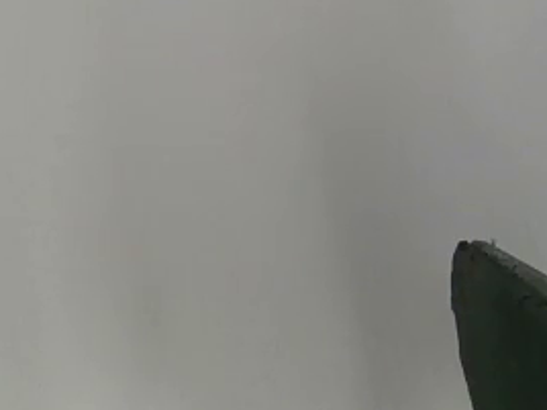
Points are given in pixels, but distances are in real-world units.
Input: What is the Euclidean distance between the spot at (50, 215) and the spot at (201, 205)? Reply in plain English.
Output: Approximately 0.062 m.
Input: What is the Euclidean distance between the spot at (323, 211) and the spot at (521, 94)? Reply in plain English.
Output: Approximately 0.071 m.
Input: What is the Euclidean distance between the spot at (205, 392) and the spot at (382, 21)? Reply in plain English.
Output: Approximately 0.135 m.
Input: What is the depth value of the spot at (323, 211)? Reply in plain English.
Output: Its depth is about 0.288 m.
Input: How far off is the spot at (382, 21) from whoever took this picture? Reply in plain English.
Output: Close to 0.289 m.
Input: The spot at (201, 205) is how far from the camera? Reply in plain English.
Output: The camera is 0.304 m from the spot at (201, 205).
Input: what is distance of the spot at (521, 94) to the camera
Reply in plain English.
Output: Approximately 0.270 m.
